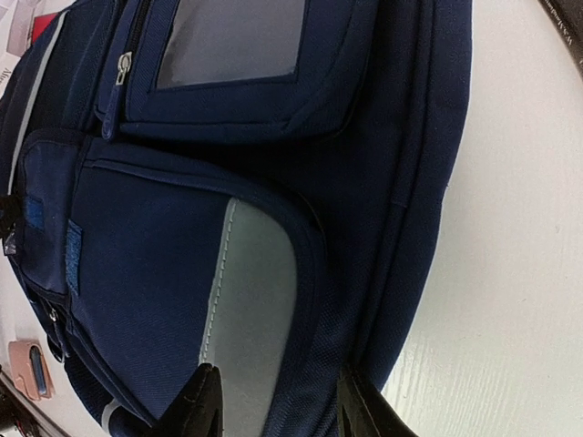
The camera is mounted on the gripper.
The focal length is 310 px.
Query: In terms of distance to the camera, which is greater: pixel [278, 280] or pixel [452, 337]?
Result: Pixel [452, 337]
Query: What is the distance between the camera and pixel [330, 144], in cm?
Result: 12.2 centimetres
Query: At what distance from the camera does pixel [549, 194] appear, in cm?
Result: 12.1 centimetres
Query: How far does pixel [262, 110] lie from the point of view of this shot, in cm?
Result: 11.5 centimetres
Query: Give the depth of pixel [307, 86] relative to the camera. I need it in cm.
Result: 10.8 centimetres
